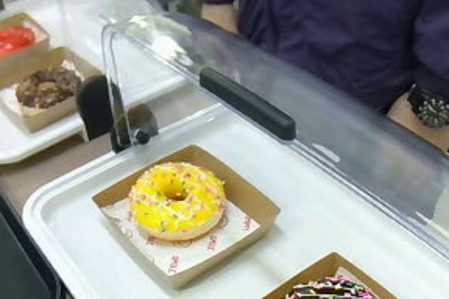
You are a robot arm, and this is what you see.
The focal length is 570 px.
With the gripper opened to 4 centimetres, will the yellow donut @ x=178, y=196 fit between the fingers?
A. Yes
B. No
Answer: B. No
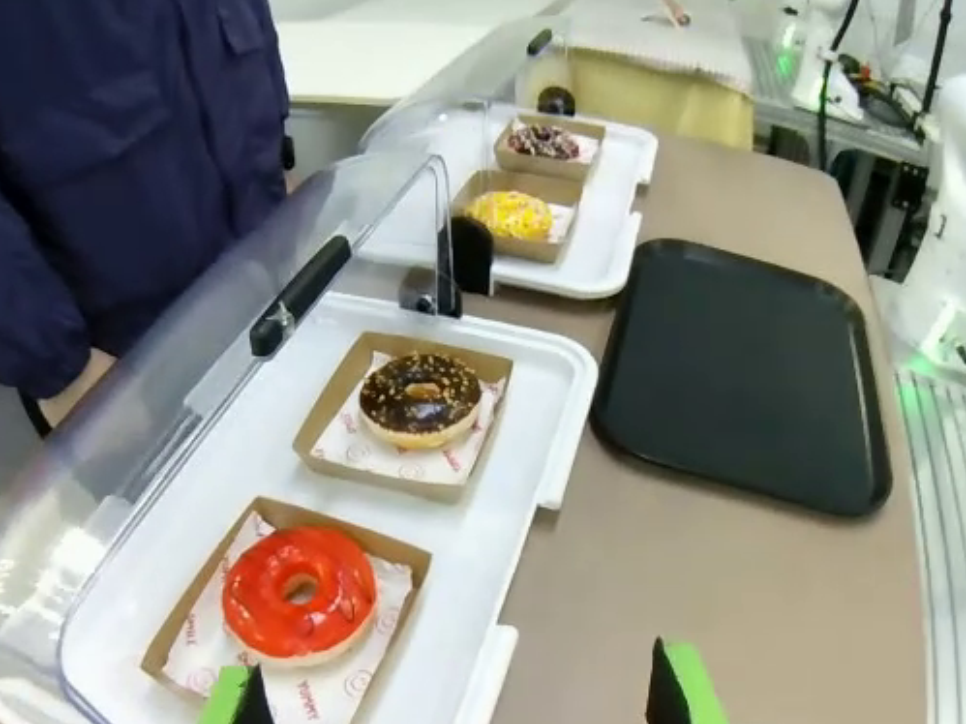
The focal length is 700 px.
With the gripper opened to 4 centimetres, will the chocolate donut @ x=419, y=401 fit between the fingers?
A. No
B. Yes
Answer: A. No
